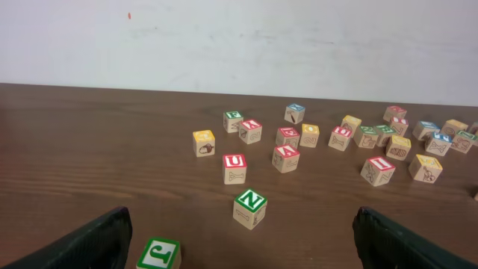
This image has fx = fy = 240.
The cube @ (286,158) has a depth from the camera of 0.36 m.
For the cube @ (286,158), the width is 0.04 m.
